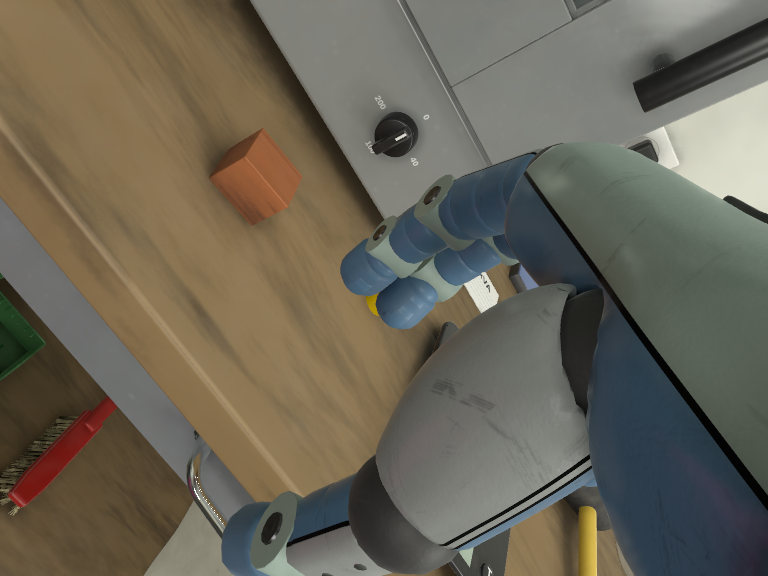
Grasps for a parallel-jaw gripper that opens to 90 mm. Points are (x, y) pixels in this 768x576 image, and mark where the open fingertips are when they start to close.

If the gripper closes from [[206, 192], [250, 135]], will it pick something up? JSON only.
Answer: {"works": true}

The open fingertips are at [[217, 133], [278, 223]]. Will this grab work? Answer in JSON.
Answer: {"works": true}

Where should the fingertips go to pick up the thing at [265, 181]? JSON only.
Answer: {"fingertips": [[214, 144], [277, 217]]}

